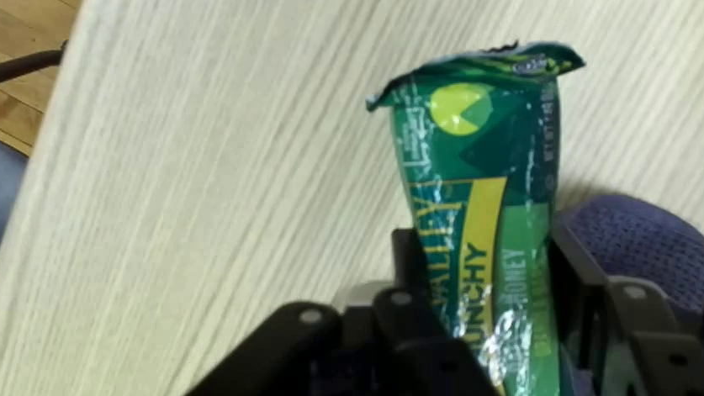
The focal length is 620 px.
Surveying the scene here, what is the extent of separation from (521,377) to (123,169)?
0.205m

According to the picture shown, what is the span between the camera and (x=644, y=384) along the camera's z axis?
0.302ft

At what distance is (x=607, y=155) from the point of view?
274 mm

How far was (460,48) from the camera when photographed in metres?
0.267

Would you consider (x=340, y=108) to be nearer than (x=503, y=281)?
No

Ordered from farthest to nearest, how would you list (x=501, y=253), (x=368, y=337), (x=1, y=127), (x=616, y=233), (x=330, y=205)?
1. (x=1, y=127)
2. (x=330, y=205)
3. (x=616, y=233)
4. (x=501, y=253)
5. (x=368, y=337)

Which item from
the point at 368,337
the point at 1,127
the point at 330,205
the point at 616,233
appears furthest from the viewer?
the point at 1,127

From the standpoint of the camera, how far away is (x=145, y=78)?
276 mm

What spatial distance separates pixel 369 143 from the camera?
27.8 centimetres

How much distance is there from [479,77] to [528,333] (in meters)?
0.067

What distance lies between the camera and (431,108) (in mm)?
153

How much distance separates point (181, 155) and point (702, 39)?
0.233 m

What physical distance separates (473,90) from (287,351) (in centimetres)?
7.9

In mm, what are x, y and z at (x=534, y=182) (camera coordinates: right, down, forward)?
(46, -4, 154)

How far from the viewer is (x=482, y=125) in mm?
151

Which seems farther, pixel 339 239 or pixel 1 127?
pixel 1 127

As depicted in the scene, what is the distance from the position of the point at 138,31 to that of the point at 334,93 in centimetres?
8.9

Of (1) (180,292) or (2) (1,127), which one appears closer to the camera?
(1) (180,292)

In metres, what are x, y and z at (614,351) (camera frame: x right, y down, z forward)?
(0.048, 0.028, 0.112)

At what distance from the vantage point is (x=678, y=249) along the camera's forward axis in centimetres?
25.3

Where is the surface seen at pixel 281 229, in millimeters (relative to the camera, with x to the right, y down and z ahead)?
(-33, 15, 289)

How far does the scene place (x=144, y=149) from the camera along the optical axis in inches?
11.17

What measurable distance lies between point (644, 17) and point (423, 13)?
0.306 feet
